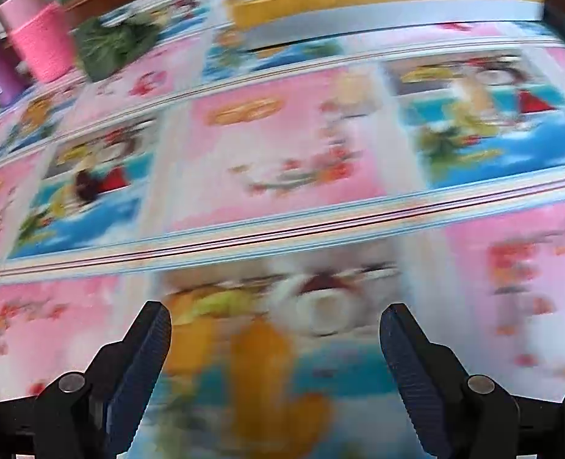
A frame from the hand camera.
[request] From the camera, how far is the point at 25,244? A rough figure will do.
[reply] ~23 cm
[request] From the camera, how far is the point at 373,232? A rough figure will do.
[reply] ~17 cm
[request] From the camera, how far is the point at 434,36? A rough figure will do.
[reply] ~26 cm
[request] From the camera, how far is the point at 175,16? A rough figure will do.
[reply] ~43 cm
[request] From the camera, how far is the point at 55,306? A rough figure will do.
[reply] ~19 cm
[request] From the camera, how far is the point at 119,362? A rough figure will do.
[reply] ~8 cm
